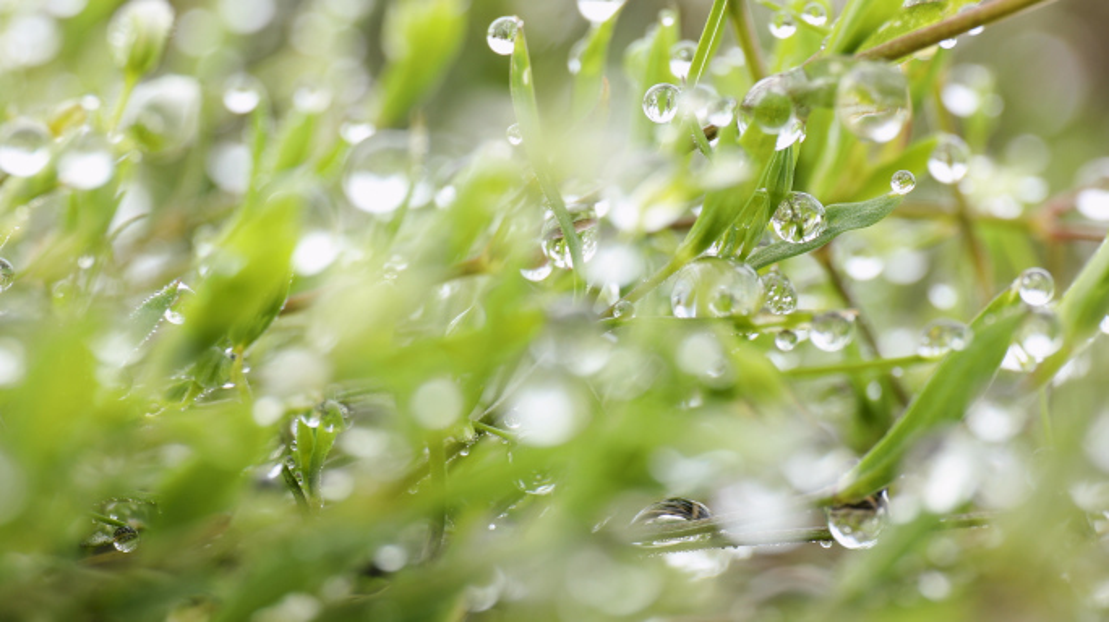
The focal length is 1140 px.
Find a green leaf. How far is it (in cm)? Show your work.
Location: (939, 397)
Edge pixels: (845, 502), (1019, 297)
Apparent span = √((1019 - 845)² + (502 - 297)²) = 269 px
True span ≈ 1.3 cm
Depth = focal length · true span / apparent span = 1140 · 1.3 / 269 = 5.5 cm
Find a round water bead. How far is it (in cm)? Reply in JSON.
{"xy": [715, 289], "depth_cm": 5.7}
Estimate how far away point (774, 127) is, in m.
0.057
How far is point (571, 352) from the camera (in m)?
0.050
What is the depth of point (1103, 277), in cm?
6.1
